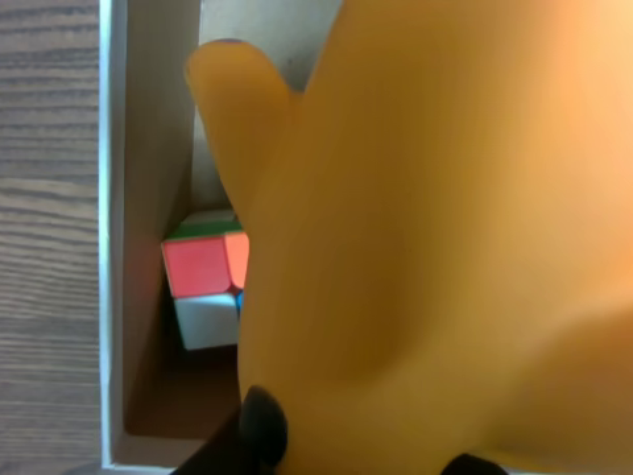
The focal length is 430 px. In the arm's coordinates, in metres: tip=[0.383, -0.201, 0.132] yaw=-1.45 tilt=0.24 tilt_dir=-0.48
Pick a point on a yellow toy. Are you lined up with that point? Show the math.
Yellow toy: pixel (507, 164)
Going straight down, the gripper lands at: (310, 236)
Gap right in the picture ≈ 0.020 m
Gap up in the picture ≈ 0.052 m
Picture right, in the arm's axes = (cos(yaw), sin(yaw)) = (cos(-1.45), sin(-1.45)) = (0.121, -0.993)
Picture up, in the arm's axes = (-sin(yaw), cos(yaw)) = (0.993, 0.121)
Move = gap right × picture right + gap up × picture up = 0.020 × (0.121, -0.993) + 0.052 × (0.993, 0.121) = (0.054, -0.014) m
Target = tip + move = (0.383, -0.201) + (0.054, -0.014) = (0.437, -0.215) m
Distance to move = √(0.054² + (-0.014)²) = 0.056 m
Lined up (within 0.02 m)? 0.056 ≥ 0.02, so no
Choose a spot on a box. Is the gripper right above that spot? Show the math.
Box: pixel (169, 388)
Going straight down, the gripper lands at: (310, 236)
Gap right in the picture ≈ -0.062 m
Gap up in the picture ≈ -0.047 m
Picture right, in the arm's axes = (cos(yaw), sin(yaw)) = (cos(-1.45), sin(-1.45)) = (0.121, -0.993)
Picture up, in the arm's axes = (-sin(yaw), cos(yaw)) = (0.993, 0.121)
Move = gap right × picture right + gap up × picture up = -0.062 × (0.121, -0.993) + (-0.047) × (0.993, 0.121) = (-0.054, 0.056) m
Target = tip + move = (0.383, -0.201) + (-0.054, 0.056) = (0.329, -0.145) m
Distance to move = √((-0.054)² + 0.056²) = 0.078 m
Lined up (within 0.02 m)? 0.078 ≥ 0.02, so no
